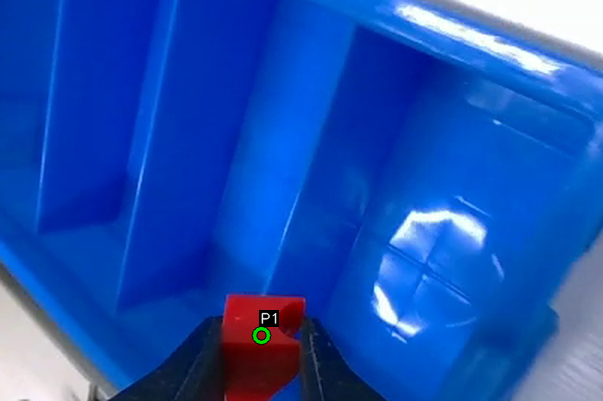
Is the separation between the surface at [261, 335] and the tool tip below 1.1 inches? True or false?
True

